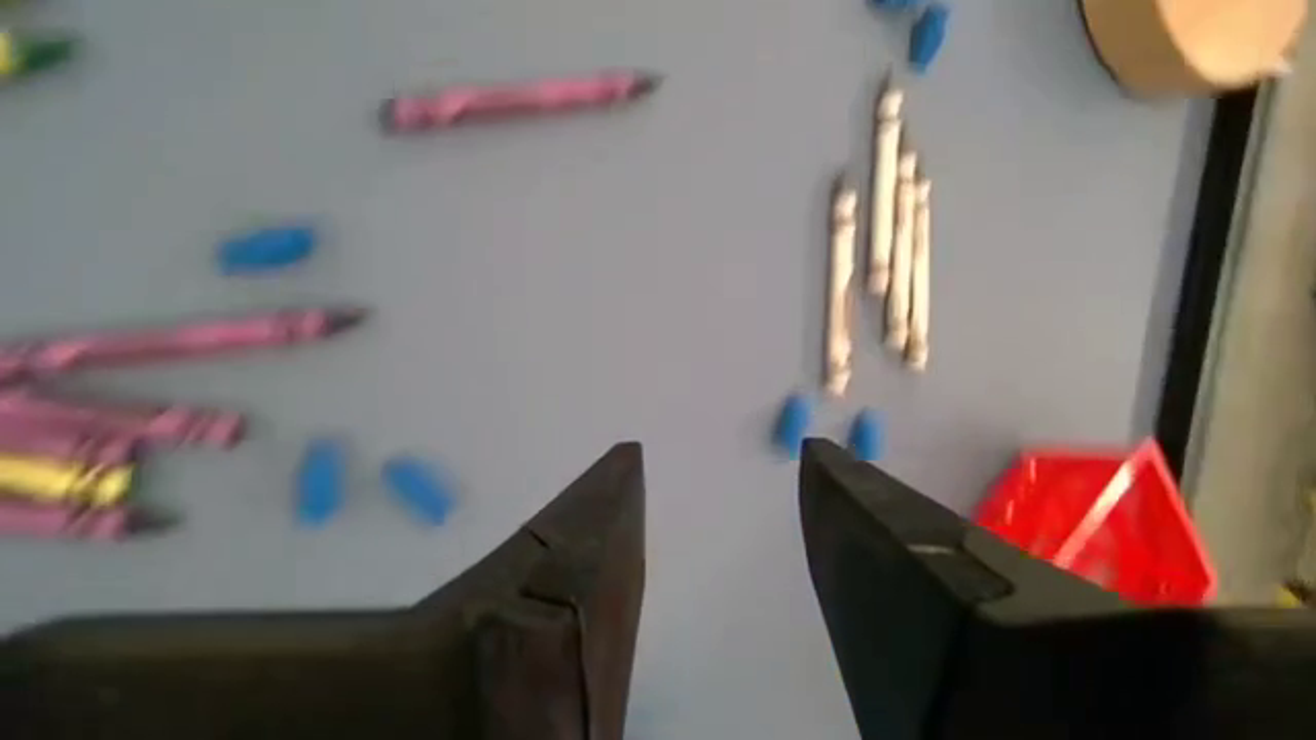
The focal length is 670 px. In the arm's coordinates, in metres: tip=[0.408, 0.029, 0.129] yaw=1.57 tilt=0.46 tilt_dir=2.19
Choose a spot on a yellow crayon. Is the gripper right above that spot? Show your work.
Yellow crayon: pixel (52, 482)
Going straight down, the gripper lands at: (546, 387)
Gap right in the picture ≈ -0.134 m
Gap up in the picture ≈ -0.017 m
Picture right, in the arm's axes = (cos(yaw), sin(yaw)) = (cos(1.57), sin(1.57)) = (0.001, 1.000)
Picture up, in the arm's axes = (-sin(yaw), cos(yaw)) = (-1.000, 0.001)
Move = gap right × picture right + gap up × picture up = -0.134 × (0.001, 1.000) + (-0.017) × (-1.000, 0.001) = (0.017, -0.134) m
Goal = tip + move = (0.408, 0.029) + (0.017, -0.134) = (0.425, -0.105) m
Distance to move = √(0.017² + (-0.134)²) = 0.135 m
Lined up (within 0.02 m)? 0.135 ≥ 0.02, so no
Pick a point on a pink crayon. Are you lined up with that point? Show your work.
Pink crayon: pixel (414, 114)
Going straight down, the gripper lands at: (546, 387)
Gap right in the picture ≈ -0.041 m
Gap up in the picture ≈ 0.086 m
Picture right, in the arm's axes = (cos(yaw), sin(yaw)) = (cos(1.57), sin(1.57)) = (0.001, 1.000)
Picture up, in the arm's axes = (-sin(yaw), cos(yaw)) = (-1.000, 0.001)
Move = gap right × picture right + gap up × picture up = -0.041 × (0.001, 1.000) + 0.086 × (-1.000, 0.001) = (-0.086, -0.041) m
Goal = tip + move = (0.408, 0.029) + (-0.086, -0.041) = (0.322, -0.012) m
Distance to move = √((-0.086)² + (-0.041)²) = 0.095 m
Lined up (within 0.02 m)? 0.095 ≥ 0.02, so no
